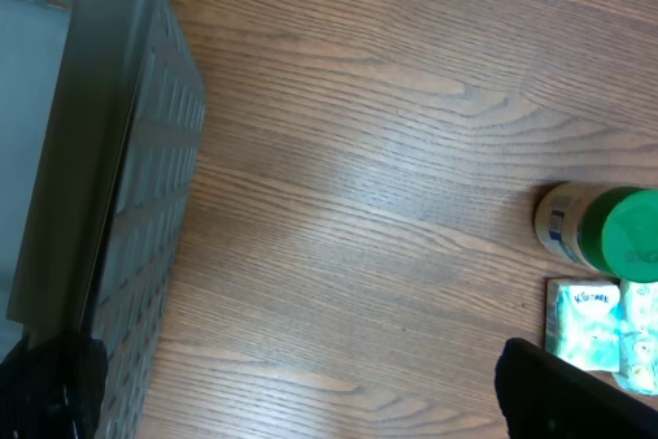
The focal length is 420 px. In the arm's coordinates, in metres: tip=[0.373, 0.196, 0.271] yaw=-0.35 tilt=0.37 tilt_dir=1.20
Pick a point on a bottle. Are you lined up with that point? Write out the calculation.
Bottle: at (619, 229)
Going straight down, the gripper lands at: (293, 216)
Gap right in the image ~ 0.224 m
Gap up in the image ~ 0.003 m
Image right, in the arm's axes = (cos(yaw), sin(yaw)) = (cos(-0.35), sin(-0.35)) = (0.939, -0.343)
Image up, in the arm's axes = (-sin(yaw), cos(yaw)) = (0.343, 0.939)
Move = gap right * image right + gap up * image up = 0.224 * (0.939, -0.343) + 0.003 * (0.343, 0.939) = (0.211, -0.074) m
New position = tip + move = (0.373, 0.196) + (0.211, -0.074) = (0.584, 0.122) m
Distance to move = sqrt(0.211**2 + (-0.074)**2) = 0.224 m
Lined up (within 0.02 m)? 0.224 >= 0.02, so no
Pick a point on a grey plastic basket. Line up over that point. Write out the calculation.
Grey plastic basket: at (7, 88)
Going straight down, the gripper lands at: (293, 216)
Gap right in the image ~ -0.241 m
Gap up in the image ~ 0.108 m
Image right, in the arm's axes = (cos(yaw), sin(yaw)) = (cos(-0.35), sin(-0.35)) = (0.939, -0.343)
Image up, in the arm's axes = (-sin(yaw), cos(yaw)) = (0.343, 0.939)
Move = gap right * image right + gap up * image up = -0.241 * (0.939, -0.343) + 0.108 * (0.343, 0.939) = (-0.189, 0.184) m
New position = tip + move = (0.373, 0.196) + (-0.189, 0.184) = (0.184, 0.380) m
Distance to move = sqrt((-0.189)**2 + 0.184**2) = 0.264 m
Already lined up (within 0.02 m)? 0.264 >= 0.02, so no
